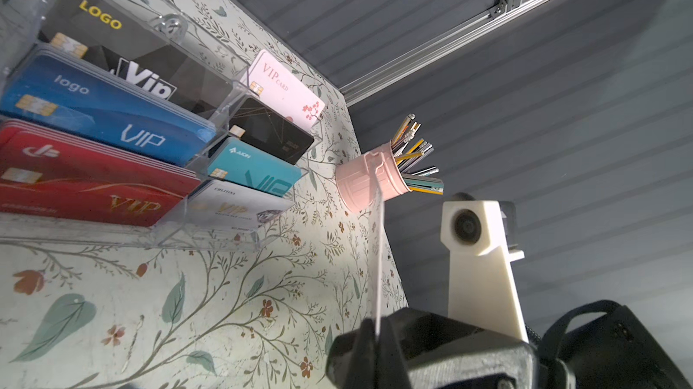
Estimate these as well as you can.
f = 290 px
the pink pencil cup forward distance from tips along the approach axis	0.381 meters
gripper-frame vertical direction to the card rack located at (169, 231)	down
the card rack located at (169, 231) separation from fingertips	0.196 meters
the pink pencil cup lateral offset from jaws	left 0.023 meters
